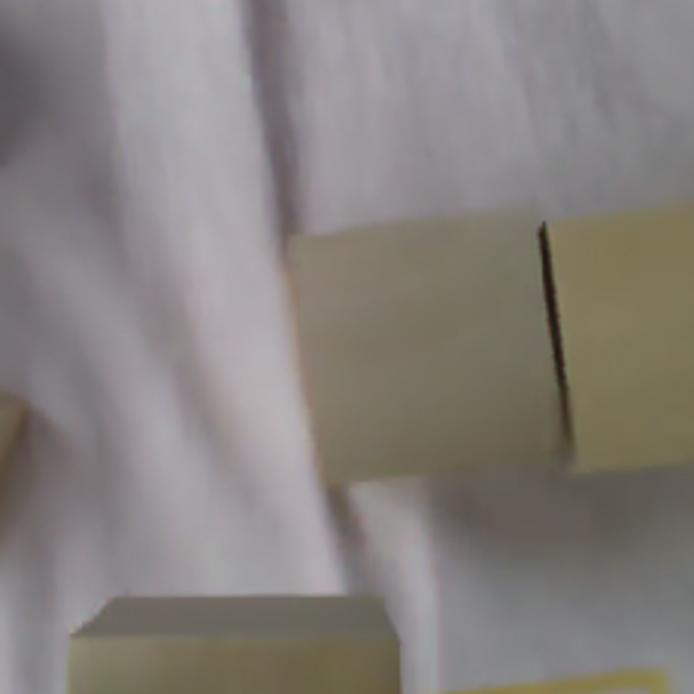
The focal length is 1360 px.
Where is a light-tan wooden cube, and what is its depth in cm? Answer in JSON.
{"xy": [416, 292], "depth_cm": 32.1}
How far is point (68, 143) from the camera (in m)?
0.39
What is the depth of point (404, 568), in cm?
37.8
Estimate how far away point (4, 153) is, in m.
0.39
